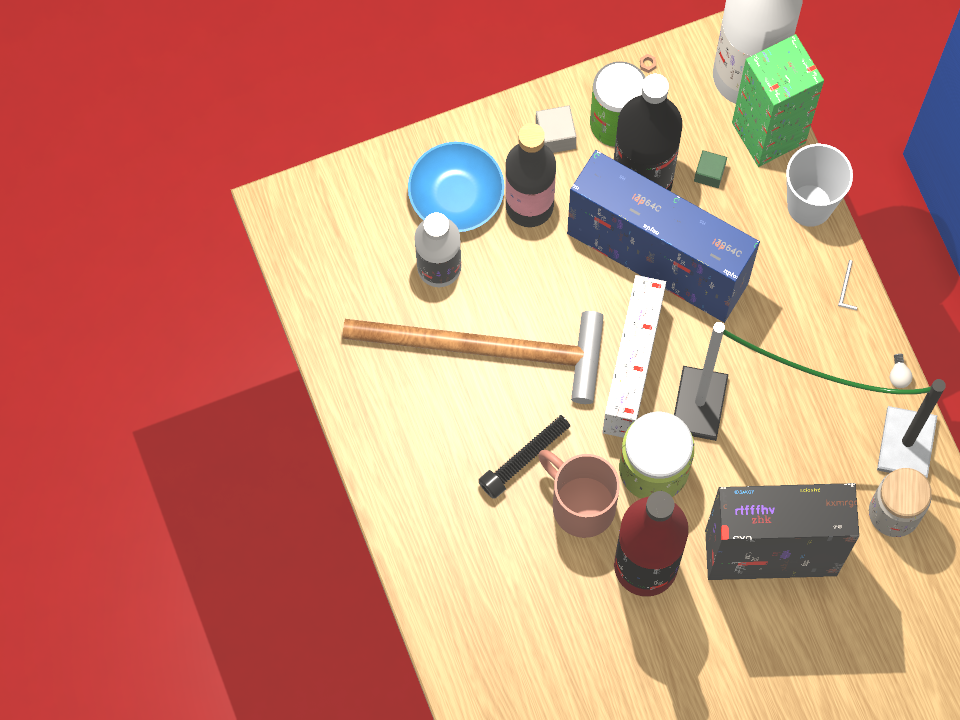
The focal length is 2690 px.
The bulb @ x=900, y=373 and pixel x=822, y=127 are 1.14 metres apart.
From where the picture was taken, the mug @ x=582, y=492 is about 3.21 metres away.
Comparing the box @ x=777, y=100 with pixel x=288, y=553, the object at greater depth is pixel x=288, y=553.
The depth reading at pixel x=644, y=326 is 3.18 metres.
